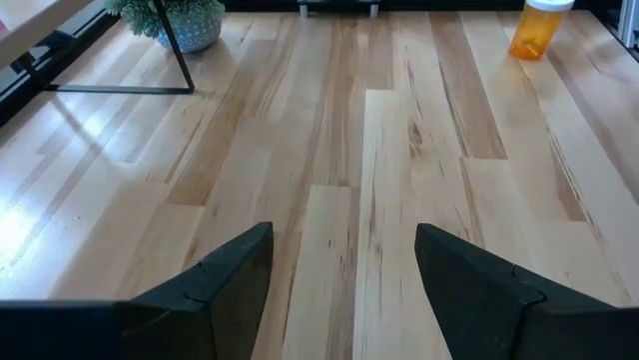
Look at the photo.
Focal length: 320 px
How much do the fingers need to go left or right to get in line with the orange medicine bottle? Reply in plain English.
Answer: Taken left-right from the claw, the orange medicine bottle is located 0.237 metres right.
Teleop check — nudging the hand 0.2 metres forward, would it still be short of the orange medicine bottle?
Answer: Yep.
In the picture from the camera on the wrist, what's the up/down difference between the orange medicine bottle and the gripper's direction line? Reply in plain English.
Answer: In the gripper frame, the vertical correction needed to align with the orange medicine bottle is 0.086 metres up.
